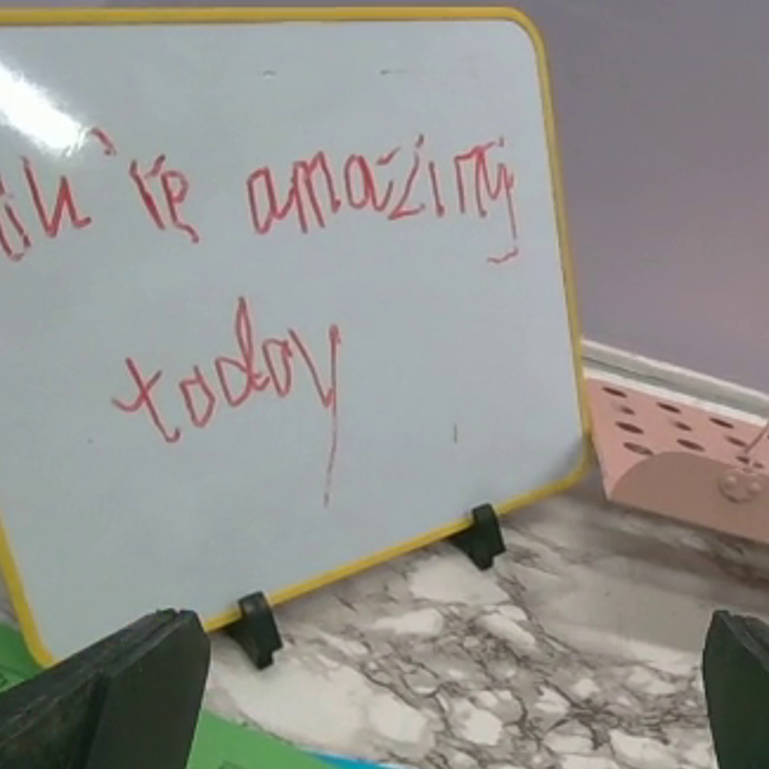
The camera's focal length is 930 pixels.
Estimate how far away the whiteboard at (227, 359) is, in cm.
42.7
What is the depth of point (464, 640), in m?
0.521
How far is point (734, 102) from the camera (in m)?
0.621
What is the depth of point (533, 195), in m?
0.538
